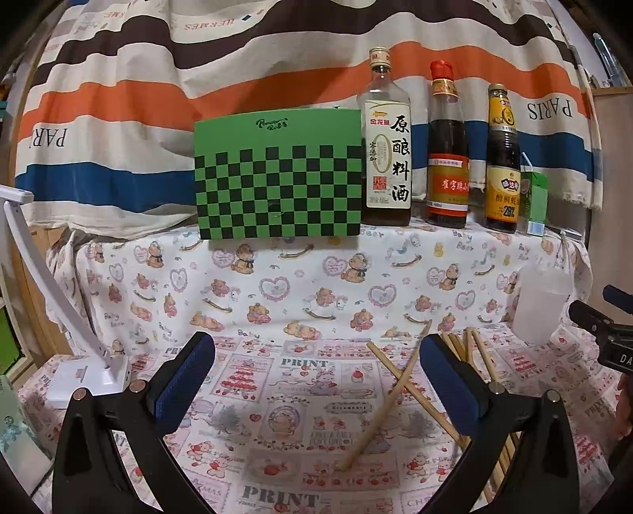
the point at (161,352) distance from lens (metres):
0.285
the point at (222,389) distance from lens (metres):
0.219
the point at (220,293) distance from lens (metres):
0.293
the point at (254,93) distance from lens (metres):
0.265
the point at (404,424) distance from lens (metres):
0.173
